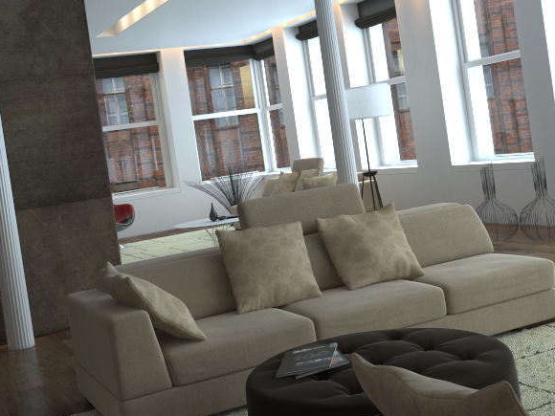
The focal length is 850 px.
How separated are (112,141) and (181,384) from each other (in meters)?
10.6

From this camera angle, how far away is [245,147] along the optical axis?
15.1m

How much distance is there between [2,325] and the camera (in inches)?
258

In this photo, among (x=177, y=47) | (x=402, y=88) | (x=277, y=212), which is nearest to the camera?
(x=277, y=212)

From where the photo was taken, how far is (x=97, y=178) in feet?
22.4

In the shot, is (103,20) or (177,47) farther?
(177,47)

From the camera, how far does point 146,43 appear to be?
1290cm

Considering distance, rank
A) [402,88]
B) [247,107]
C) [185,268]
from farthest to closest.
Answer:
[247,107]
[402,88]
[185,268]

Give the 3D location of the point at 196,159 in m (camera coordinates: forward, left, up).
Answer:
(14.35, 1.37, 0.83)

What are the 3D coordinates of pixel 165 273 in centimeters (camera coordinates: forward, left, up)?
(455, 60, -34)

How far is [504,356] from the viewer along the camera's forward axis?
3218 mm

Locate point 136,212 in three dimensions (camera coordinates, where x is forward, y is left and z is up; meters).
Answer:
(13.93, 2.31, -0.07)

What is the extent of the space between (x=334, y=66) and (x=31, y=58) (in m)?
2.57

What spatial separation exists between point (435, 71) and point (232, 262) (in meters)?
6.04

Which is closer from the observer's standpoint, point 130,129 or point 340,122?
point 340,122

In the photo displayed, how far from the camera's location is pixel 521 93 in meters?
9.18

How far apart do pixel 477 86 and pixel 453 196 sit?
1.32 meters

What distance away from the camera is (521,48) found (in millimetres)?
8585

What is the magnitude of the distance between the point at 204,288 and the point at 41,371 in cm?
160

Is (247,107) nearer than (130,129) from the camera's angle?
No

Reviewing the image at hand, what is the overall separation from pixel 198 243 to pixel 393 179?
274 cm

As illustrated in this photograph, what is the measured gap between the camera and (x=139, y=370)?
3.86m

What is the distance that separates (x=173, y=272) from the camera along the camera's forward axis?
15.0ft
